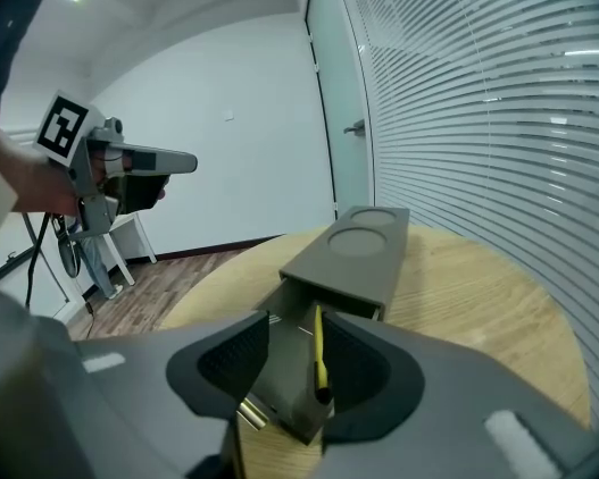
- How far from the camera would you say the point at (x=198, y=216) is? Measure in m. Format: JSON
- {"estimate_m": 1.78}
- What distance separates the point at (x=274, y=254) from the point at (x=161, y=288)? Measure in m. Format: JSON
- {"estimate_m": 1.80}
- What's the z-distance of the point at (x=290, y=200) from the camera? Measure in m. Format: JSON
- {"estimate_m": 1.75}
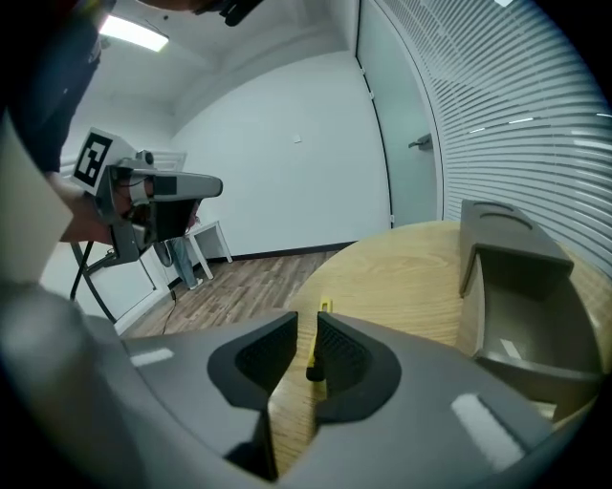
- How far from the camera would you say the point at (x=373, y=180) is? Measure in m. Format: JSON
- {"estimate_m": 1.43}
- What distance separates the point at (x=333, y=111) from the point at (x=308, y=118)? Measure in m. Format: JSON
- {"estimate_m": 0.29}
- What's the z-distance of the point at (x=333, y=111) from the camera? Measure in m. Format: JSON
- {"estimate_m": 1.22}
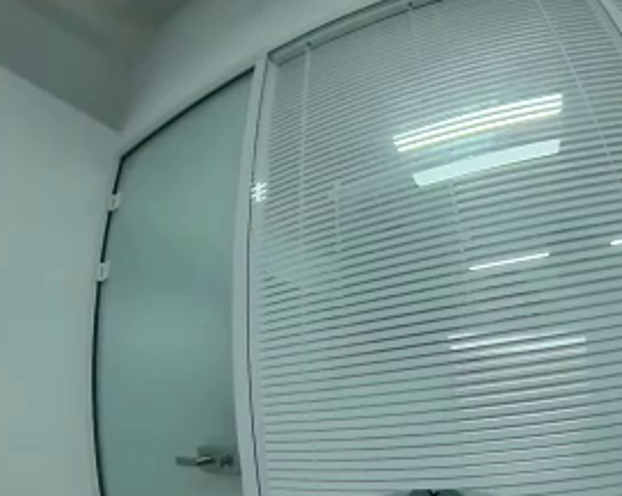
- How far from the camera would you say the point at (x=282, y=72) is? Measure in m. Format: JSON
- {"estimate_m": 1.24}
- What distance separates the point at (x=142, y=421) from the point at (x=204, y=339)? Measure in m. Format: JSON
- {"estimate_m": 0.42}
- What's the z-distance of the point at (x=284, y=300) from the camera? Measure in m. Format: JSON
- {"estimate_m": 0.88}
